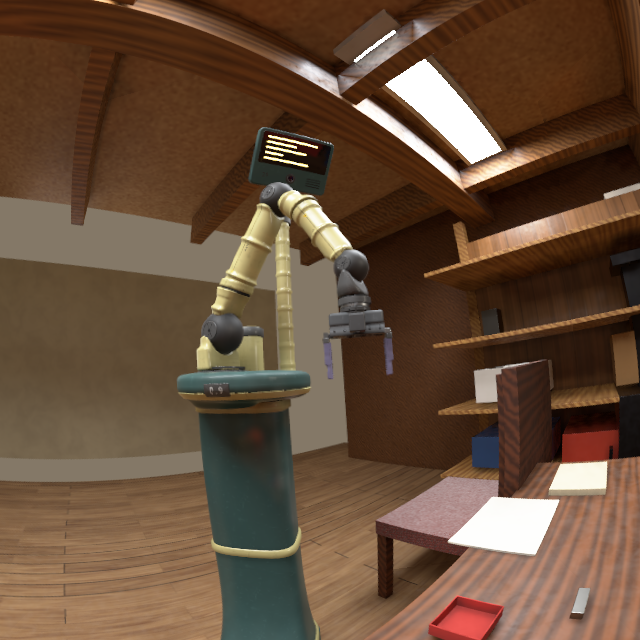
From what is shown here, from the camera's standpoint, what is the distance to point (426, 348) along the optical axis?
3815 mm

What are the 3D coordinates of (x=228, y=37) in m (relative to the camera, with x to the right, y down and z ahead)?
(-0.448, -1.382, 1.102)

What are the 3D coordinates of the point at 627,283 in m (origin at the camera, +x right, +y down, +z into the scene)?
(2.022, -0.240, 1.422)

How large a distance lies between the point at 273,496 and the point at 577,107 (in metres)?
3.343

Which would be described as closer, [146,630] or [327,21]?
[146,630]

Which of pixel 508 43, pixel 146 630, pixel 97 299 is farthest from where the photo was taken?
pixel 97 299

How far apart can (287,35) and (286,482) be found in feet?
7.272

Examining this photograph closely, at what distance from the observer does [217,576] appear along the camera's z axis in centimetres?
150.2

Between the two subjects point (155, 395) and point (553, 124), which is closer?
point (553, 124)

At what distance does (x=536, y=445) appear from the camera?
1114 millimetres

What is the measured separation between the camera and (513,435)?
3.130 feet

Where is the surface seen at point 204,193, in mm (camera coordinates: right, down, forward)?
(-1198, -1313, 3021)

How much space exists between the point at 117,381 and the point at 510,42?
636.5cm

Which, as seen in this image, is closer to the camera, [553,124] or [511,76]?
[511,76]

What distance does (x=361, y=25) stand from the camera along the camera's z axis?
1314 millimetres

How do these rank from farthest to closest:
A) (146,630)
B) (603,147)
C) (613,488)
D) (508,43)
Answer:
(603,147), (508,43), (146,630), (613,488)

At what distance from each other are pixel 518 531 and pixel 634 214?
6.155ft

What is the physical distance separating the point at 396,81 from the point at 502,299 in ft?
6.695

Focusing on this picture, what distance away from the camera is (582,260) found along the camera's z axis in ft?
6.561

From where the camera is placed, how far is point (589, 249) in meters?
1.760

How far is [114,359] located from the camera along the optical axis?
4.634 m

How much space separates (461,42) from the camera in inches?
53.49

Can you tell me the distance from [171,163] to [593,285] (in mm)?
3781
